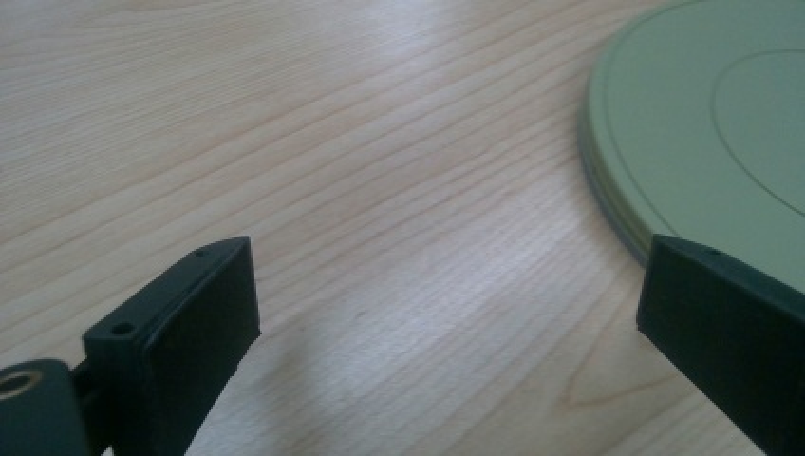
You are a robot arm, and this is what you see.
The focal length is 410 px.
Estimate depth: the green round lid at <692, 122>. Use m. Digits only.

0.136

